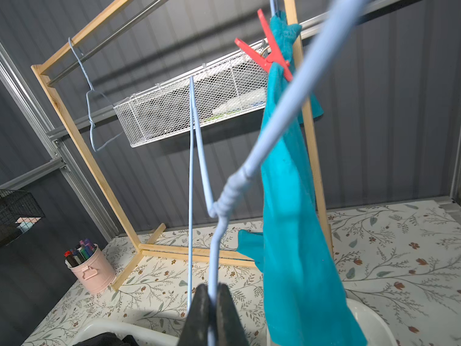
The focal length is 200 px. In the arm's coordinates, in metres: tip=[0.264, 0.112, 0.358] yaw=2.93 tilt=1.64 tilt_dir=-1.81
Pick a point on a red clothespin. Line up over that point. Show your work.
Red clothespin: at (276, 56)
Where the gripper would land: (216, 296)
Gap right in the image ≈ 0.082 m
Gap up in the image ≈ 0.125 m
Image right, in the arm's axes = (cos(yaw), sin(yaw)) = (cos(2.93), sin(2.93)) = (-0.978, 0.210)
Image up, in the arm's axes = (-sin(yaw), cos(yaw)) = (-0.210, -0.978)
Move = gap right × image right + gap up × image up = 0.082 × (-0.978, 0.210) + 0.125 × (-0.210, -0.978) = (-0.106, -0.105) m
Target = tip + move = (0.264, 0.112) + (-0.106, -0.105) = (0.158, 0.007) m
Length of the move = √((-0.106)² + (-0.105)²) = 0.149 m
Already lined up (within 0.02 m)? 0.149 ≥ 0.02, so no
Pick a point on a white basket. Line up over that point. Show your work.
White basket: at (231, 81)
Where the gripper would land: (216, 296)
Gap right in the image ≈ 0.061 m
Gap up in the image ≈ 0.416 m
Image right, in the arm's axes = (cos(yaw), sin(yaw)) = (cos(2.93), sin(2.93)) = (-0.978, 0.210)
Image up, in the arm's axes = (-sin(yaw), cos(yaw)) = (-0.210, -0.978)
Move = gap right × image right + gap up × image up = 0.061 × (-0.978, 0.210) + 0.416 × (-0.210, -0.978) = (-0.147, -0.394) m
Target = tip + move = (0.264, 0.112) + (-0.147, -0.394) = (0.117, -0.282) m
Length of the move = √((-0.147)² + (-0.394)²) = 0.421 m
Already lined up (within 0.02 m)? 0.421 ≥ 0.02, so no
